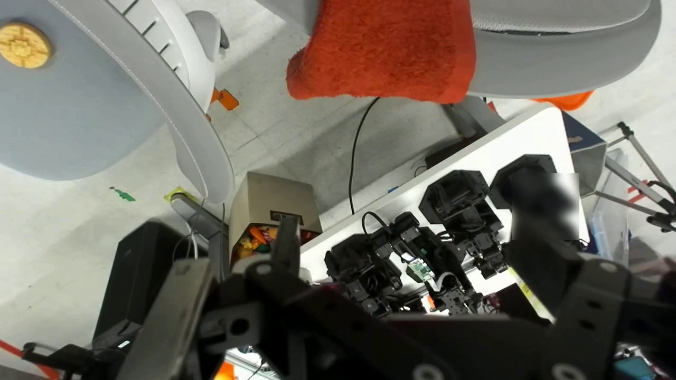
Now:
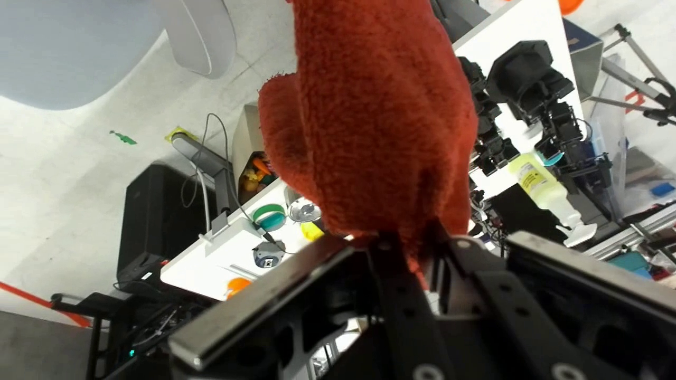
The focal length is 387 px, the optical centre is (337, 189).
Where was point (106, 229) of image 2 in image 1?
[92, 281]
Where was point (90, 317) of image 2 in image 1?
[61, 370]
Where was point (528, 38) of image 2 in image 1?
[532, 152]
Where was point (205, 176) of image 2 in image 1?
[200, 236]
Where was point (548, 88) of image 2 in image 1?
[552, 207]
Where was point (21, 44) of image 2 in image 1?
[29, 119]
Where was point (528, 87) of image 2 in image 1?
[531, 202]
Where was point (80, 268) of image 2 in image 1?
[59, 318]
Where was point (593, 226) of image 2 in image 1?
hidden
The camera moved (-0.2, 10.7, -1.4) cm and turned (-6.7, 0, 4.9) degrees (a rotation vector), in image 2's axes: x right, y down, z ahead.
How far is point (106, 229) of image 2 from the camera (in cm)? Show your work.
Match in image 1: (92, 281)
Lens distortion: small
Without the rotation = (92, 281) rotated by (6.7, 0, -4.9) degrees = (104, 254)
Shift in y = 254 − 229 = 25 px
Pixels from centre = 254 − 189 = 65 px
Depth = (focal length × move down − pixels from centre × move ahead) ÷ shift = (387 × 10.7 − 65 × (-1.4)) ÷ 25 = (4140.9 − (-91)) ÷ 25 = 4231.9 ÷ 25 = 169.3 cm
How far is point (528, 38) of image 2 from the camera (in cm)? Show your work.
Match in image 1: (532, 152)
Lens distortion: small
Without the rotation = (532, 152) rotated by (6.7, 0, -4.9) degrees = (530, 89)
Shift in y = 89 − 38 = 51 px
Pixels from centre = 89 − 189 = -100 px
Depth = (focal length × move down − pixels from centre × move ahead) ÷ shift = (387 × 10.7 − (-100) × (-1.4)) ÷ 51 = (4140.9 − 140) ÷ 51 = 4000.9 ÷ 51 = 78.4 cm
